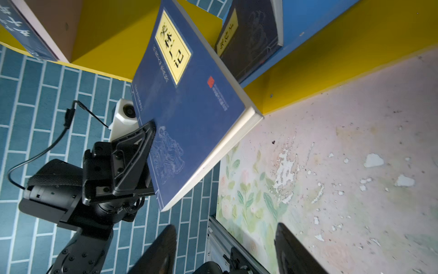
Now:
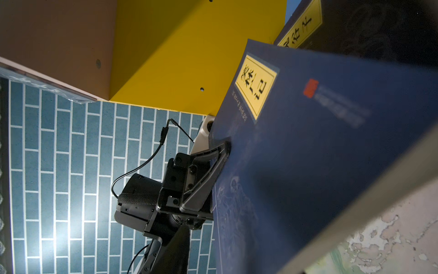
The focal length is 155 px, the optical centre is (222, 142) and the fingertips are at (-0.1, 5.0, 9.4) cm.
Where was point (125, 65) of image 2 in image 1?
[90, 37]
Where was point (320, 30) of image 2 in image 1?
[236, 28]
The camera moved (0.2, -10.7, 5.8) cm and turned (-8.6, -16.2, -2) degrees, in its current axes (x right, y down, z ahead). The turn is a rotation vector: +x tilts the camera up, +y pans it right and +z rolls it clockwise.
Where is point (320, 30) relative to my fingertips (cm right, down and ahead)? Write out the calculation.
Match in image 1: (236, 28)
Lens distortion: small, but non-square pixels can throw off triangulation
Depth ≈ 15.6 cm
Right of the camera ≈ 9.9 cm
Down from the camera ≈ -10.7 cm
From the fingertips = (right, down, depth) - fingertips = (9.9, -10.7, 15.6) - (-0.1, 5.0, 9.4) = (10.0, -15.7, 6.2) cm
Between the fingers? no
